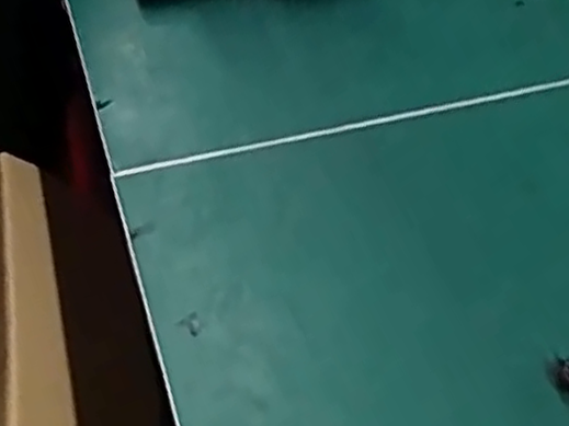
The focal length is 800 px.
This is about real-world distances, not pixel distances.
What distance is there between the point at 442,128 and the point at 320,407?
23.6 cm

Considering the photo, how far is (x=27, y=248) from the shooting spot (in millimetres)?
1057

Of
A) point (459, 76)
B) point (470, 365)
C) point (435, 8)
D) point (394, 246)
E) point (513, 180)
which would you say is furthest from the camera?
point (435, 8)

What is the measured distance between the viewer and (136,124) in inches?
21.75

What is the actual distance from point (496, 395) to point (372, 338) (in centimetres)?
6.5

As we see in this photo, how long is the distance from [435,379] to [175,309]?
0.138m

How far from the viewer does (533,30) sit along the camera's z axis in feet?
2.081

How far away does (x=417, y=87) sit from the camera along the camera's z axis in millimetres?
570

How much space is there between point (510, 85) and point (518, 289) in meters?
0.197

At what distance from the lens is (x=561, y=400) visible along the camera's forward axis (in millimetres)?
381

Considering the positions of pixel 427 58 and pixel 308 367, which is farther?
pixel 427 58

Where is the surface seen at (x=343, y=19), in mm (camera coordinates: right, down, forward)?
(47, -154, 634)

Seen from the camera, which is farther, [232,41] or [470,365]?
[232,41]

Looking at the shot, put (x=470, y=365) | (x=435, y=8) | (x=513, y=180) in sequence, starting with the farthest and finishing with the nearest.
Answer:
(x=435, y=8), (x=513, y=180), (x=470, y=365)

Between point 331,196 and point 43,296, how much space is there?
2.392 feet

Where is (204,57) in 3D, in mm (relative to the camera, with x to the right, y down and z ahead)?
(-62, -120, 619)

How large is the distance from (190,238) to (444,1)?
1.076 ft

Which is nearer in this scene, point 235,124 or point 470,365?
point 470,365

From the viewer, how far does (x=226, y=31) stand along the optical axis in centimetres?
63.6

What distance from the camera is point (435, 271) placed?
439mm

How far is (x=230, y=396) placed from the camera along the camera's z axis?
0.390 meters

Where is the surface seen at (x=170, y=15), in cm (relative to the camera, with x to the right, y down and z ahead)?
(-9.5, -16.4, 66.3)

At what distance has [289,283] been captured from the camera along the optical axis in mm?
439
